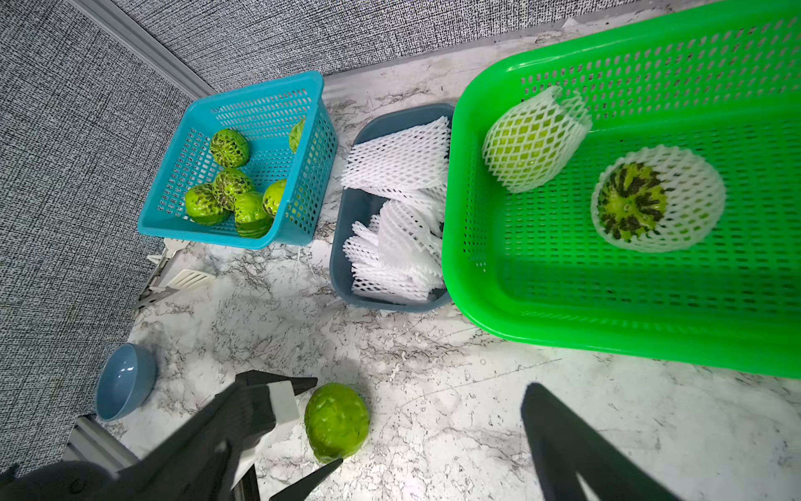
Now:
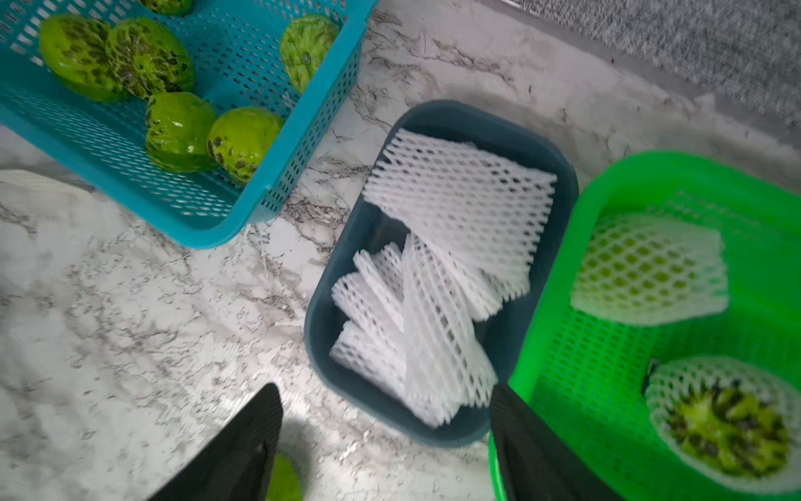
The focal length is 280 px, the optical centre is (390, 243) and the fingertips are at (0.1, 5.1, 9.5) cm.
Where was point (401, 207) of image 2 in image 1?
[361, 179]
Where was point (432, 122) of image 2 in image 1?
[374, 134]
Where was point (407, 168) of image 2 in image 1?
[360, 159]
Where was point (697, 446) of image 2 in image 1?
[627, 228]
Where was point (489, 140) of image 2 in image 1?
[408, 123]
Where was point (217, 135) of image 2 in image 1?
[266, 198]
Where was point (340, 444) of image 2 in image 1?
[387, 369]
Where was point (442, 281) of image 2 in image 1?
[400, 209]
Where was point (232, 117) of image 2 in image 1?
[271, 186]
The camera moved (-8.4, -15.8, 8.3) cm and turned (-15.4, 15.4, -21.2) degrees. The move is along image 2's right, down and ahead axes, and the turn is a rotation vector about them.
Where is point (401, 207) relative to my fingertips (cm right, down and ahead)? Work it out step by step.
In image 1: (361, 179)
Lens distortion: small
Without the rotation = (361, 179) rotated by (15.4, -15.4, 21.2) degrees = (320, 64)
Parallax in y = 64 - 207 = -143 px
Pixels from centre = 64 - 243 = -179 px
Depth = (focal length * move down - pixels from centre * move ahead) / parallax = (280 * (-15.8) - (-179) * 8.3) / (-143) = (-4424 - (-1485.7)) / (-143) = -2938.3 / (-143) = 20.5 cm
Right of the camera ≈ 0.8 cm
Down from the camera ≈ -2.4 cm
Offset = (right, down, depth) - fingertips = (0.8, -2.4, 20.5) - (0.1, 5.1, 9.5) = (0.7, -7.5, 11.0) cm
Is that point where the fingertips would close? no
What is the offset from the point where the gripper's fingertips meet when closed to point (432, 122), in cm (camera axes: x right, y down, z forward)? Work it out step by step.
In image 1: (374, 134)
Lens distortion: small
Without the rotation = (374, 134) rotated by (15.4, -15.4, 21.2) degrees = (354, 16)
Parallax in y = 16 - 122 = -106 px
Pixels from centre = 16 - 243 = -227 px
Depth = (focal length * move down - pixels from centre * move ahead) / parallax = (280 * (-15.8) - (-227) * 8.3) / (-106) = (-4424 - (-1884.1)) / (-106) = -2539.9 / (-106) = 24.0 cm
Right of the camera ≈ 3.6 cm
Down from the camera ≈ -9.6 cm
Offset = (right, down, depth) - fingertips = (3.6, -9.6, 24.0) - (0.1, 5.1, 9.5) = (3.5, -14.7, 14.5) cm
Is that point where the fingertips would close? no
